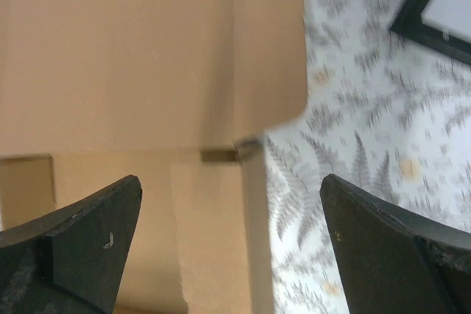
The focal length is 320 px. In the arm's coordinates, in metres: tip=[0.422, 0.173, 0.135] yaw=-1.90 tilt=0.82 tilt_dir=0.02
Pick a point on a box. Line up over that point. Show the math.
Box: pixel (124, 69)
Where the gripper would land: (285, 145)
Error right in the image: about -0.124 m
Error up in the image: about 0.064 m
Image right, in the arm's axes = (cos(yaw), sin(yaw)) = (cos(-1.90), sin(-1.90)) = (-0.323, -0.946)
Image up, in the arm's axes = (-sin(yaw), cos(yaw)) = (0.946, -0.323)
Move = error right * image right + error up * image up = -0.124 * (-0.323, -0.946) + 0.064 * (0.946, -0.323) = (0.101, 0.097) m
Goal = tip + move = (0.422, 0.173) + (0.101, 0.097) = (0.523, 0.270) m
Length of the move = sqrt(0.101^2 + 0.097^2) = 0.140 m
Lined up to begin with (within 0.02 m)? 0.140 >= 0.02, so no
